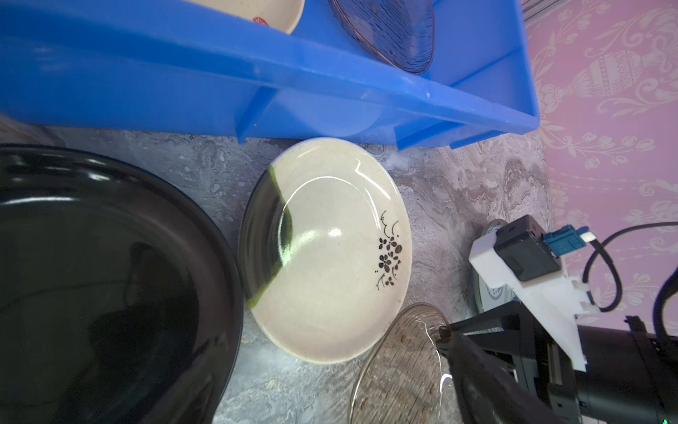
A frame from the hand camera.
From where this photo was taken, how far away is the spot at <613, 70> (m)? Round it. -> 0.50
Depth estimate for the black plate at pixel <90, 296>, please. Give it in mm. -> 109
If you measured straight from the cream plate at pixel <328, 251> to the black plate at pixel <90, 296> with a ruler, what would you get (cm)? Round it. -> 13
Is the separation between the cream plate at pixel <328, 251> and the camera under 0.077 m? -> No
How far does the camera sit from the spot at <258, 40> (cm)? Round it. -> 7
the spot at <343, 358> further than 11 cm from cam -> Yes
